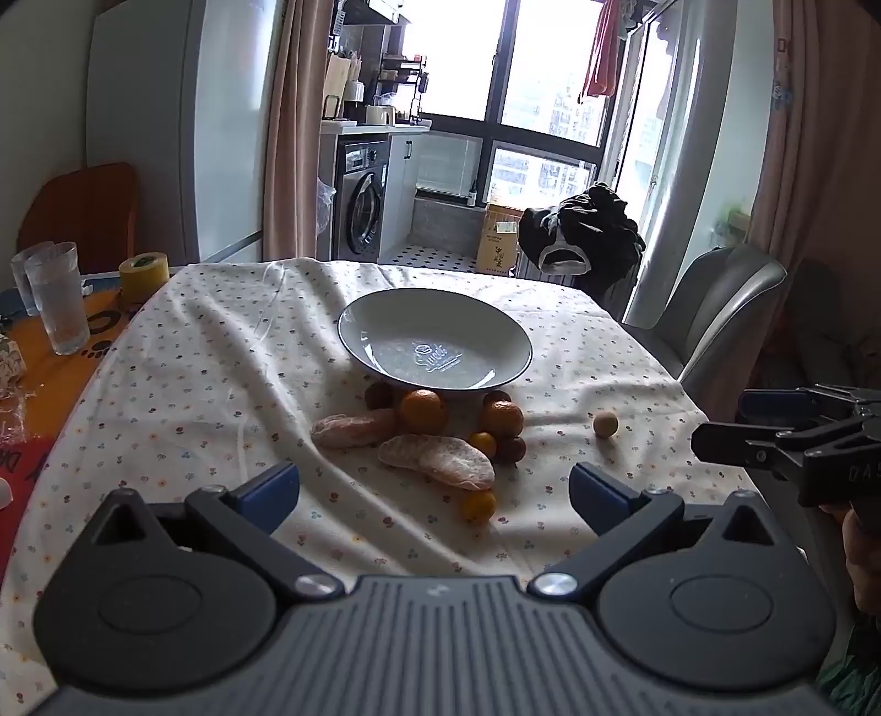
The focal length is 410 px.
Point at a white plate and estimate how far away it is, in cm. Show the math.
Position in the image: (433, 339)
Endpoints: (338, 324), (531, 355)
Size in the image = √((531 - 338)² + (355 - 324)²) = 195 px
Actual size ≈ 20.3 cm
Distance from the camera = focal length × actual size / size in the image = 410 × 20.3 / 195 = 42.7 cm
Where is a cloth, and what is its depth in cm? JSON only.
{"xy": [215, 384], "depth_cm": 35.8}
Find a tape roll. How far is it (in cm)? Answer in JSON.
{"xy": [145, 274], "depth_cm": 45.5}
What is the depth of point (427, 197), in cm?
278.4
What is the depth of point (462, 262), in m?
2.711
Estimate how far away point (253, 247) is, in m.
1.177
